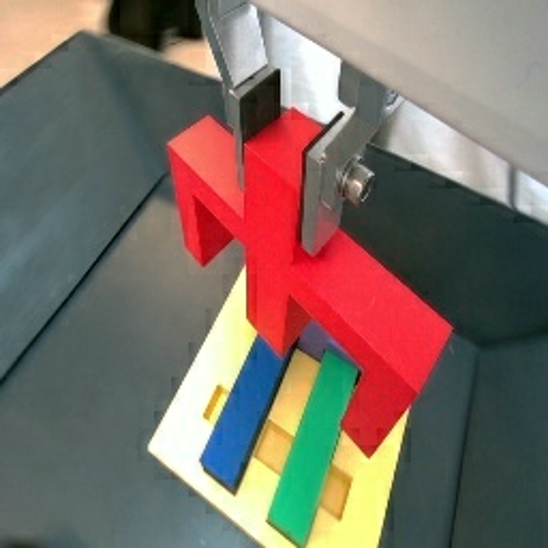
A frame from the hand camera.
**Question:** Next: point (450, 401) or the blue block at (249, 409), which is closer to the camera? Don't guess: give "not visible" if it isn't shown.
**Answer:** blue block at (249, 409)

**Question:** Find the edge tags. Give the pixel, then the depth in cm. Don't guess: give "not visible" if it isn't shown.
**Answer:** not visible

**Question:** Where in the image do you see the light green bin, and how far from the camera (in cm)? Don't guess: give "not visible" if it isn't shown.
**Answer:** not visible

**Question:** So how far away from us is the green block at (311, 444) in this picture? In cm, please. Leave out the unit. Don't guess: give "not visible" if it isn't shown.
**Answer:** 31.5

